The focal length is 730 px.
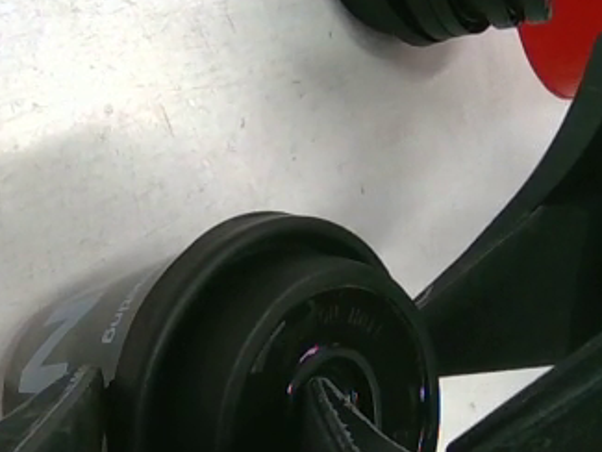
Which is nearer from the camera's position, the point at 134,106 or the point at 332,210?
the point at 134,106

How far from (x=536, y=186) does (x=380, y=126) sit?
137 millimetres

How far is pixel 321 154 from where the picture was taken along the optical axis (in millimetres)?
317

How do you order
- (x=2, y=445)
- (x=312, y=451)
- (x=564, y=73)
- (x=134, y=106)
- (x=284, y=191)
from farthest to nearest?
(x=564, y=73) → (x=284, y=191) → (x=134, y=106) → (x=312, y=451) → (x=2, y=445)

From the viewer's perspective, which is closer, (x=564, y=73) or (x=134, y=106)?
(x=134, y=106)

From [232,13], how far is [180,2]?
25 mm

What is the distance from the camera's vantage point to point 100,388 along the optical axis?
0.139 metres

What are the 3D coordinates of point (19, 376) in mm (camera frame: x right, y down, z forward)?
(-79, 42, 194)

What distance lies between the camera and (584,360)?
16.2 centimetres

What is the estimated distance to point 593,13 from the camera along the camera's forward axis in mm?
427

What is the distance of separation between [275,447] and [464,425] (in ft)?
0.843

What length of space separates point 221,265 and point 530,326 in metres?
0.116

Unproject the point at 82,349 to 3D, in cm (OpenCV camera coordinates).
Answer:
(-5.0, 2.8, 16.1)

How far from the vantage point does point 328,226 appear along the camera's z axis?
0.168 meters

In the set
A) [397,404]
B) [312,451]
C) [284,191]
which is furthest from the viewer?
[284,191]

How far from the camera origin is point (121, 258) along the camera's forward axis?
0.788 feet

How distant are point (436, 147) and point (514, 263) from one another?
0.170 m

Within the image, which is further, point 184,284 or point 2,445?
point 184,284

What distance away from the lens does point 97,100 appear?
0.242m

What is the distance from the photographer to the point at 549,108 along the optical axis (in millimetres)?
467

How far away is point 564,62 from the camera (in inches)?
17.72

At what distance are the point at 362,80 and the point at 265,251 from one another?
0.669 ft

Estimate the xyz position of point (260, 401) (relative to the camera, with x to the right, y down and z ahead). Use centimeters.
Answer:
(-0.8, 3.3, 13.3)
